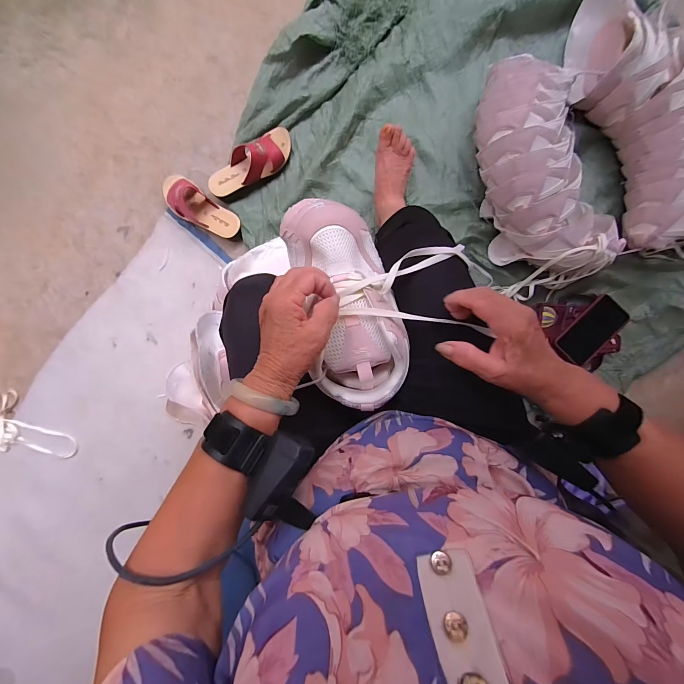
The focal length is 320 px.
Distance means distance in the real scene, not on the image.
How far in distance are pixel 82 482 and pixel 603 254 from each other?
4.218 ft

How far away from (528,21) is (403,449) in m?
0.998

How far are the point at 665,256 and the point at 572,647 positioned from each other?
35.37 inches

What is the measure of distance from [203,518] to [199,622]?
0.068 m

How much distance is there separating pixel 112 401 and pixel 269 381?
2.474 feet

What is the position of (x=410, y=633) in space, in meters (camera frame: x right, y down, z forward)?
(0.038, 0.160, 0.176)

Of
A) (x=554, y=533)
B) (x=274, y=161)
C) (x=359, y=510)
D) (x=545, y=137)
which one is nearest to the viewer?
(x=554, y=533)

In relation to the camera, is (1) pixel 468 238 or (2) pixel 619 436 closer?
(2) pixel 619 436

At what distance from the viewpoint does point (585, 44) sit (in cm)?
69.8

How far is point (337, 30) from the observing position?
2.429 ft

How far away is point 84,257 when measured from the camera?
81.2 cm

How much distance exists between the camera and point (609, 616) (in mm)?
160

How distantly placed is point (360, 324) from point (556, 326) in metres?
0.596

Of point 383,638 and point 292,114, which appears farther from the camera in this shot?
point 292,114

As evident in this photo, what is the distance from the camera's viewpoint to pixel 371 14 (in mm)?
753

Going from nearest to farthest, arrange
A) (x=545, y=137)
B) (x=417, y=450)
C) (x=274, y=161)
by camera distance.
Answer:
(x=417, y=450), (x=545, y=137), (x=274, y=161)

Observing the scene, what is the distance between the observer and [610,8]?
641mm

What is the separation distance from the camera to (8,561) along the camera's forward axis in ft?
2.706

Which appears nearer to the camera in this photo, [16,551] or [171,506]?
[171,506]

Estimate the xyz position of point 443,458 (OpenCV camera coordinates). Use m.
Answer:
(0.098, 0.112, 0.308)

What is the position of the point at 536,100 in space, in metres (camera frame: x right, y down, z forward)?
(0.363, -0.451, 0.598)

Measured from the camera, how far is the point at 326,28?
0.725m

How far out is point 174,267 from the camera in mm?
794
